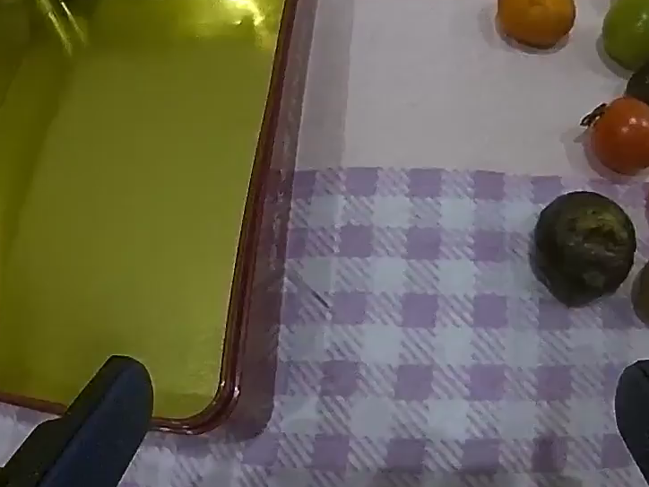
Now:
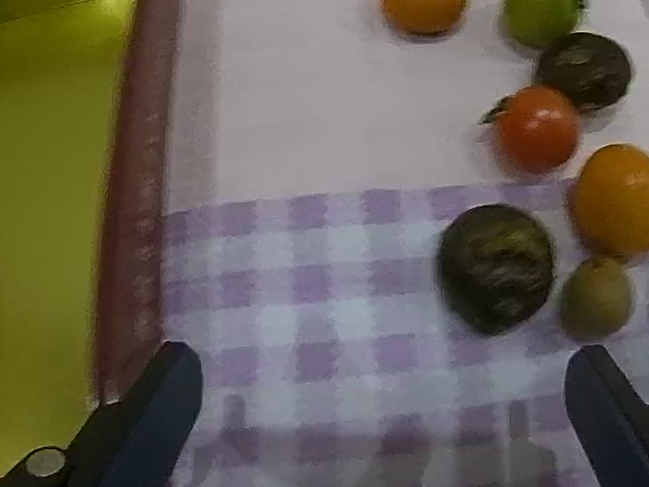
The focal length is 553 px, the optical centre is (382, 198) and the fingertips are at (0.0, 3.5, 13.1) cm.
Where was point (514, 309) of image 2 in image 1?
[599, 281]
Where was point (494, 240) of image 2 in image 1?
[587, 219]
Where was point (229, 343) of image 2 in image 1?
[343, 287]
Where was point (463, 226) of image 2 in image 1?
[560, 206]
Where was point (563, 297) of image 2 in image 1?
[637, 282]
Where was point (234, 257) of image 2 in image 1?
[353, 214]
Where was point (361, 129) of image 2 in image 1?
[474, 119]
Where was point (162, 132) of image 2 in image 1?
[298, 101]
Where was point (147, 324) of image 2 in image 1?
[274, 262]
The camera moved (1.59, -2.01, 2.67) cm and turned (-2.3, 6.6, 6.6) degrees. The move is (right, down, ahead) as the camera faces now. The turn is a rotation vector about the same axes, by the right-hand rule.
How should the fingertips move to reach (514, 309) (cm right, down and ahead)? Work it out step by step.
In image 1: (599, 281)
Lens distortion: large, but it mostly cancels out here
With the camera's turn undone = (599, 281) rotated by (2.3, -6.6, -6.6) degrees = (534, 235)
Shift in y = 235 - 309 = -74 px
Pixels from centre = 235 - 198 = 37 px
Depth = (focal length * move down - pixels from centre * move ahead) / shift = (553 * (-2.01) - 37 * 2.67) / (-74) = (-1111.53 - 98.79) / (-74) = -1210.32 / (-74) = 16.4 cm
Right of the camera ≈ 4.1 cm
Down from the camera ≈ 3.4 cm
Offset = (right, down, depth) - fingertips = (4.1, 3.4, 16.4) - (0.0, 3.5, 13.1) = (4.1, -0.1, 3.3) cm
Would the fingertips close on that exact spot? no
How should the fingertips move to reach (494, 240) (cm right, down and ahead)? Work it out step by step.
In image 1: (587, 219)
Lens distortion: small
With the camera's turn undone = (587, 219) rotated by (2.3, -6.6, -6.6) degrees = (517, 177)
Shift in y = 177 - 240 = -63 px
Pixels from centre = 177 - 198 = -21 px
Depth = (focal length * move down - pixels from centre * move ahead) / shift = (553 * (-2.01) - (-21) * 2.67) / (-63) = (-1111.53 - (-56.07)) / (-63) = -1055.46 / (-63) = 16.8 cm
Right of the camera = (x - centre x) * depth / focal length = (494 - 382) * 16.8 / 553 = 3.4 cm
Down from the camera = (y - centre y) * depth / focal length = (240 - 198) * 16.8 / 553 = 1.3 cm
Offset = (right, down, depth) - fingertips = (3.4, 1.3, 16.8) - (0.0, 3.5, 13.1) = (3.4, -2.2, 3.7) cm
Would the fingertips close on that exact spot? no
